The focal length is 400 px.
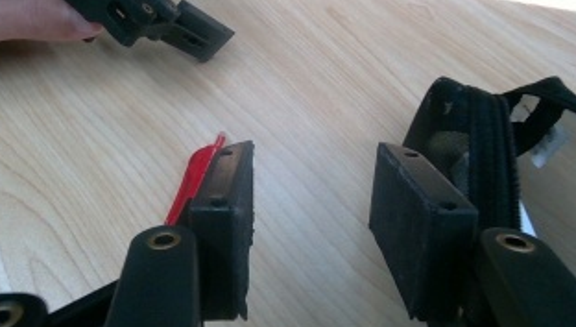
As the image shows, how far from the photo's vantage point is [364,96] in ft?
0.78

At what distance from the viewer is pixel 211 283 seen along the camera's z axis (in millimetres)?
78

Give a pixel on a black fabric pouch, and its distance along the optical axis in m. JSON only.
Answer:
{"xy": [484, 146], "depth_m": 0.133}

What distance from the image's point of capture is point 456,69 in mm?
262

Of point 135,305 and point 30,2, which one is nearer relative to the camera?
point 135,305

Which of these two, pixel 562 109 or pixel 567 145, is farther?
pixel 567 145

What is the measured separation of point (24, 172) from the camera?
0.19m

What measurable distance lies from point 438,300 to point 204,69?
193mm

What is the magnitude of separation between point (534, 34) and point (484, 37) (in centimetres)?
4.2

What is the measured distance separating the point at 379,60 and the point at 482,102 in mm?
117

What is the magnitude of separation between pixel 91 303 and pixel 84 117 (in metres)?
0.17

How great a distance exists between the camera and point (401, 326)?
0.17m

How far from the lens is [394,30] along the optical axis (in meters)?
0.28

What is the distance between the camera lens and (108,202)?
185 mm

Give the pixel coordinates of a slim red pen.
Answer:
(192, 180)

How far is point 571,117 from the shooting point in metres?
0.25

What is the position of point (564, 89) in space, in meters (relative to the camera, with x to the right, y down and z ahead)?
(0.115, -0.031, 0.169)

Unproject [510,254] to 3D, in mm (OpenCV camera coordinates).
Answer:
(37, 15, 68)

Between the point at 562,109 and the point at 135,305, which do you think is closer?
the point at 135,305
